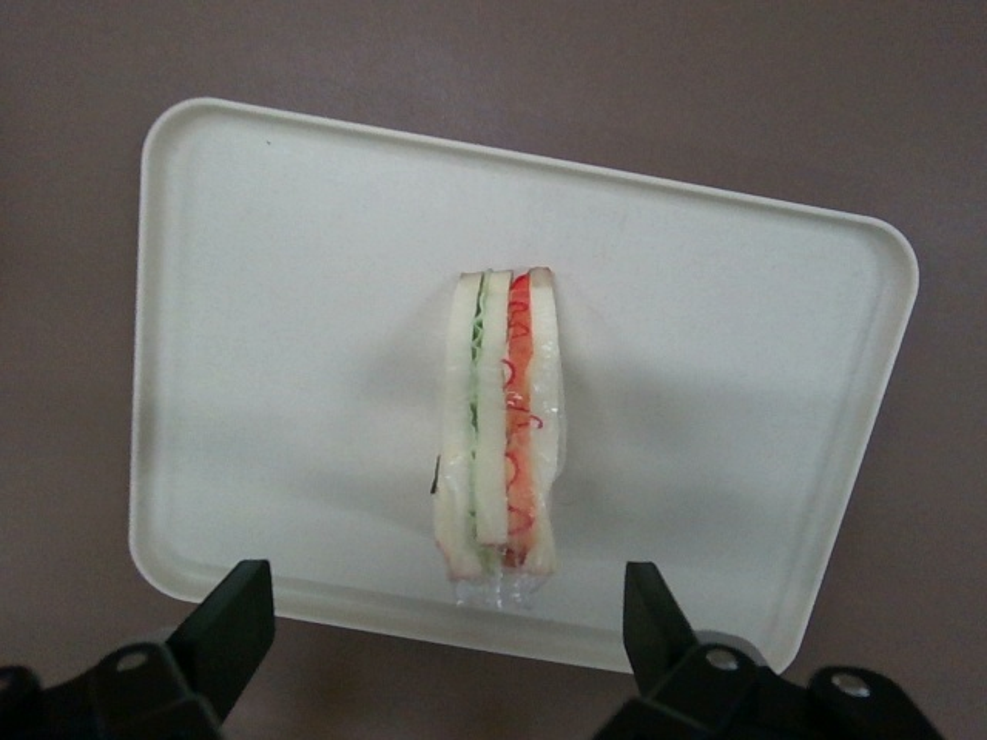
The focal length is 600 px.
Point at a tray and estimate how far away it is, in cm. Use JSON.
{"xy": [279, 307], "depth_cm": 30.6}
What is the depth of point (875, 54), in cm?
27.3
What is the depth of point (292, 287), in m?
0.303
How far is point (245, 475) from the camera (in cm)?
32.7
